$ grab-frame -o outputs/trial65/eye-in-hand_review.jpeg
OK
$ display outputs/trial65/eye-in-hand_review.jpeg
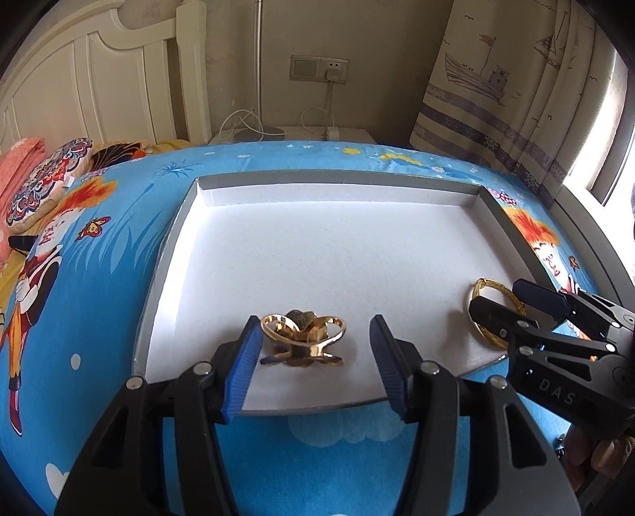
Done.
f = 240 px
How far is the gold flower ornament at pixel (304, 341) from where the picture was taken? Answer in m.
The gold flower ornament at pixel (304, 341) sits about 0.116 metres away.

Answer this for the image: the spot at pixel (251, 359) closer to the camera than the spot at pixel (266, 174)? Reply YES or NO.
YES

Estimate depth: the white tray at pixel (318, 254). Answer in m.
I'd estimate 0.175 metres.

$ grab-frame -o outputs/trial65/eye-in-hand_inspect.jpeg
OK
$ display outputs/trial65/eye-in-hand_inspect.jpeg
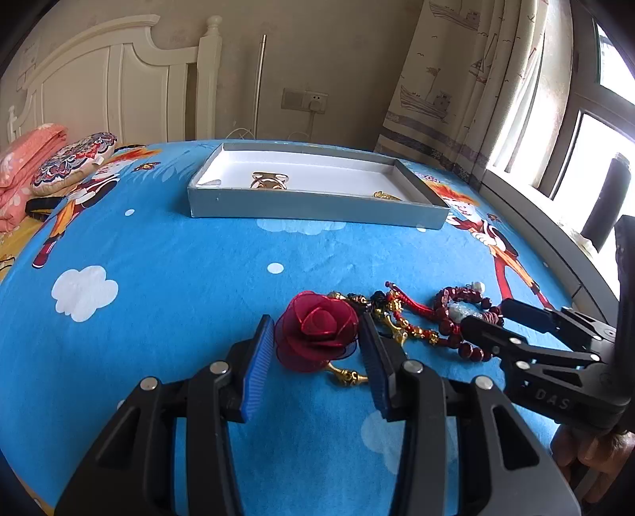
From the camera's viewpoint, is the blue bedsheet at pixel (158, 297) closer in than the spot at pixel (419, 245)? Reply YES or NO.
YES

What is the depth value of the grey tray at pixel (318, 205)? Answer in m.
It's roughly 0.237 metres from the lens.

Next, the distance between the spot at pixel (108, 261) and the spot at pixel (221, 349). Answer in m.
Just about 0.144 metres.

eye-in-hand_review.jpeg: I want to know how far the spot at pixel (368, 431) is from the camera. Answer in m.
The camera is 0.103 metres from the spot at pixel (368, 431).

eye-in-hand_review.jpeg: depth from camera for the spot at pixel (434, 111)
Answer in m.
Roughly 0.473 metres from the viewpoint.

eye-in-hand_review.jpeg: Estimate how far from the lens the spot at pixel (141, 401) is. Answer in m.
Estimated at 0.054 metres.

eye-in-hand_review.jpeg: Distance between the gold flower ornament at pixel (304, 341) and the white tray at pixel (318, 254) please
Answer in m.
Looks like 0.074 metres.

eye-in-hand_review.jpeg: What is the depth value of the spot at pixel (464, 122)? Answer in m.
Around 0.431 metres.

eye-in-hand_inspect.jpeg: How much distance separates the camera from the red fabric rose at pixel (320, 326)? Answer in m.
It's roughly 0.113 metres from the lens.

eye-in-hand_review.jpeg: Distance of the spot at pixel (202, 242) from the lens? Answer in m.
Maybe 0.172 metres.

